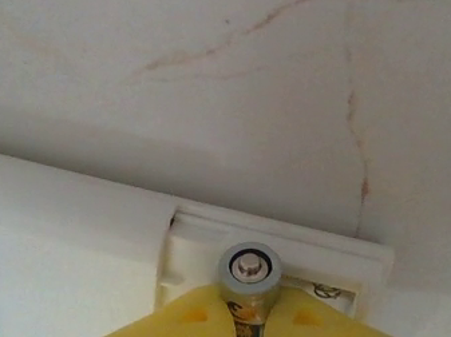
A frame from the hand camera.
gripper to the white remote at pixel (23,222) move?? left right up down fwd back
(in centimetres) 4.1 cm to the left, 1.6 cm up and 0.6 cm forward in the gripper frame.
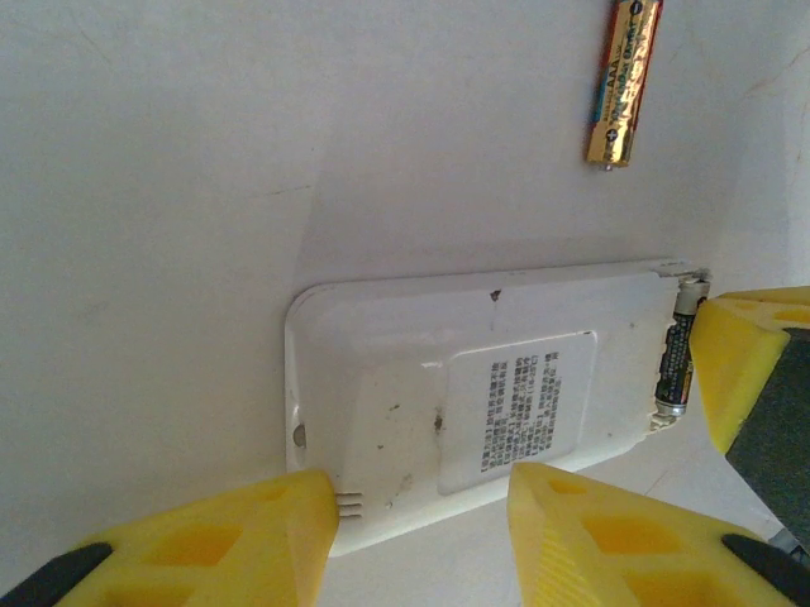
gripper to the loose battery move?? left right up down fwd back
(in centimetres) 4.8 cm to the right, 6.8 cm up and 5.4 cm forward in the gripper frame.
